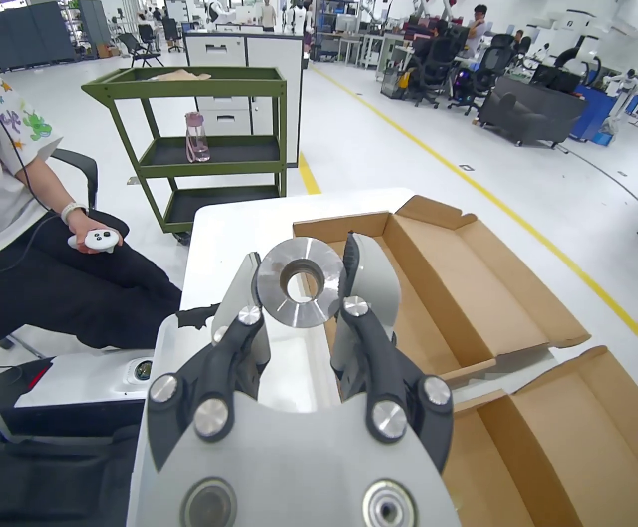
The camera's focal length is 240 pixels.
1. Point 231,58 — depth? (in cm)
139.9 centimeters
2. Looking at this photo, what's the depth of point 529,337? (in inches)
14.0 inches
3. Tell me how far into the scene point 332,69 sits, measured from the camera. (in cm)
491.6 centimeters
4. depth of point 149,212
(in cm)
151.9 centimeters
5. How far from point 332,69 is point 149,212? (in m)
5.180 meters
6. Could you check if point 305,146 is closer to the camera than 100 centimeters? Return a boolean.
false
